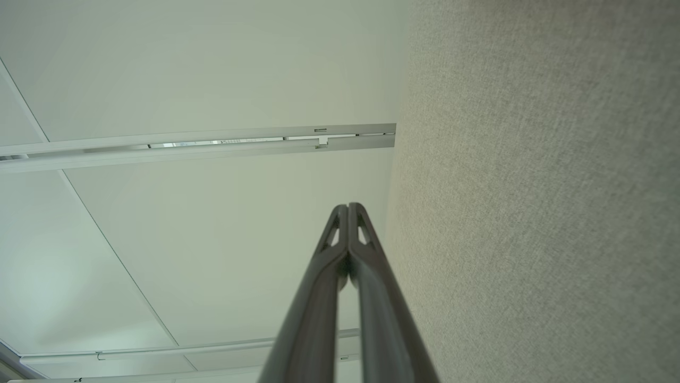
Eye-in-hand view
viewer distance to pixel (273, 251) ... 95.7 cm.
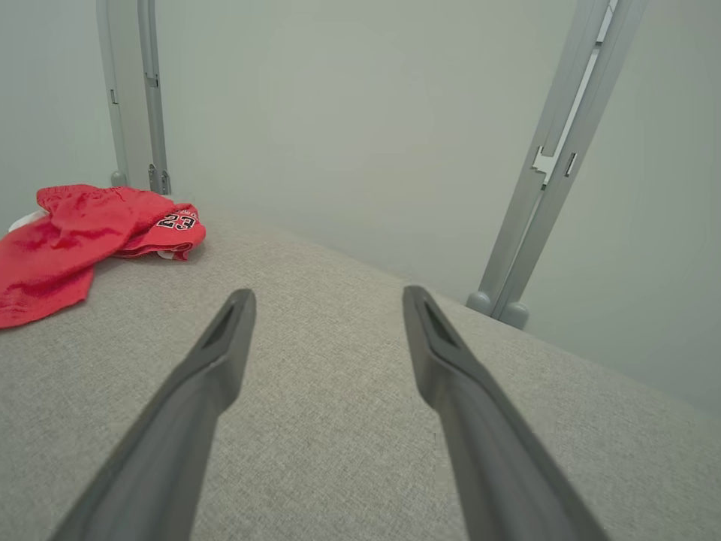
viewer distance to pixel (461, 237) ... 69.8 cm.
